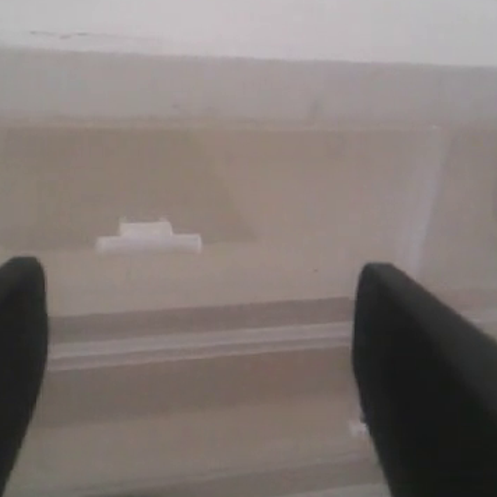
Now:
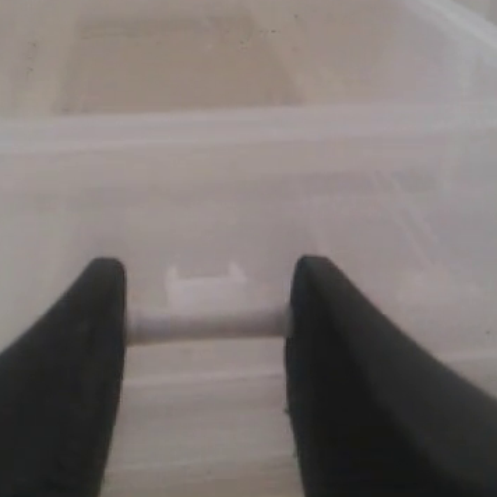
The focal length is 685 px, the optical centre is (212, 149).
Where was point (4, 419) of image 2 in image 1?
on the gripper
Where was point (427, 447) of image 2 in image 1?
on the gripper
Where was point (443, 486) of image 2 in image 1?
on the gripper
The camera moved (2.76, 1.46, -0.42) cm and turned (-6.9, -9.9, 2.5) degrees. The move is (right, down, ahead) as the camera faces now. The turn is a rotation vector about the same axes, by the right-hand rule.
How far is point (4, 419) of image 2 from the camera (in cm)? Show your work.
Same point in image 1: it moves with the camera, so can't triangulate
Estimated depth ≈ 7.2 cm
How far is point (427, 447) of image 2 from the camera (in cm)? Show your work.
Same point in image 1: it moves with the camera, so can't triangulate
Estimated depth ≈ 6.1 cm
